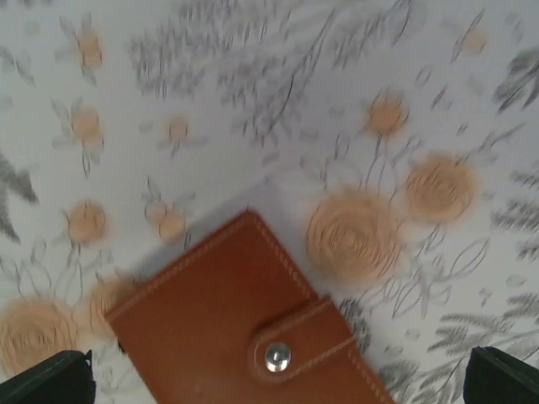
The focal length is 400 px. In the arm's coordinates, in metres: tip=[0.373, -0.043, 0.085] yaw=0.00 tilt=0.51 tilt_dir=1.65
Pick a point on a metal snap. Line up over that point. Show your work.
Metal snap: at (279, 353)
Spot straight below the gripper: (291, 326)
Offset right in the picture ≈ -0.005 m
Offset up in the picture ≈ -0.010 m
Picture right, in the arm's axes = (cos(yaw), sin(yaw)) = (cos(0.00), sin(0.00)) = (1.000, 0.000)
Picture up, in the arm's axes = (-sin(yaw), cos(yaw)) = (0.000, 1.000)
Move = offset right · picture right + offset up · picture up = -0.005 · (1.000, 0.000) + (-0.010) · (0.000, 1.000) = (-0.005, -0.010) m
New position = tip + move = (0.373, -0.043) + (-0.005, -0.010) = (0.368, -0.053) m
Distance to move = √((-0.005)² + (-0.010)²) = 0.011 m
Already lined up (within 0.02 m)? 0.011 < 0.02, so yes
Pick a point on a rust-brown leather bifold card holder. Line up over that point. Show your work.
Rust-brown leather bifold card holder: at (238, 341)
Spot straight below the gripper: (291, 326)
Offset right in the picture ≈ -0.022 m
Offset up in the picture ≈ -0.007 m
Picture right, in the arm's axes = (cos(yaw), sin(yaw)) = (cos(0.00), sin(0.00)) = (1.000, 0.000)
Picture up, in the arm's axes = (-sin(yaw), cos(yaw)) = (0.000, 1.000)
Move = offset right · picture right + offset up · picture up = -0.022 · (1.000, 0.000) + (-0.007) · (0.000, 1.000) = (-0.022, -0.007) m
New position = tip + move = (0.373, -0.043) + (-0.022, -0.007) = (0.351, -0.050) m
Distance to move = √((-0.022)² + (-0.007)²) = 0.023 m
Already lined up (within 0.02 m)? 0.023 ≥ 0.02, so no
